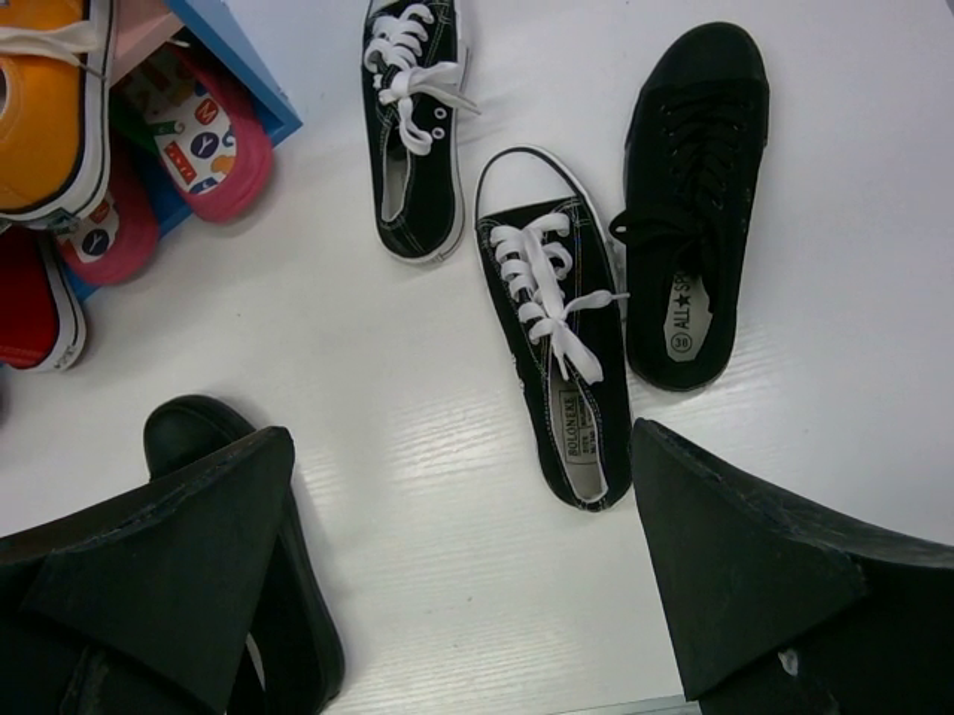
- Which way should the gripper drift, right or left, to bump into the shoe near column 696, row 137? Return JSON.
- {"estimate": "right"}
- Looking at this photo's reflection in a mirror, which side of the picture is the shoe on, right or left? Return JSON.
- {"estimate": "left"}
